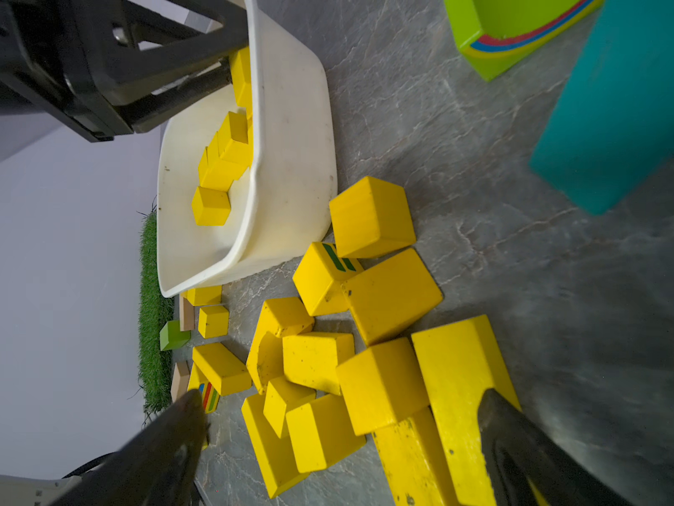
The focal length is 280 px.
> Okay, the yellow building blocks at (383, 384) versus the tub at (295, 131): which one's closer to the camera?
The yellow building blocks.
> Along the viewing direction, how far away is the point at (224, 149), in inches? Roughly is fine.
10 in.
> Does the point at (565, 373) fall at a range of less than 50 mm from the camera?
No.
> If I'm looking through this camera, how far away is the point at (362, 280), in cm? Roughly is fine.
14 cm.
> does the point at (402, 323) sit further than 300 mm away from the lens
No.
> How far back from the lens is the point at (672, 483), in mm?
82 mm.
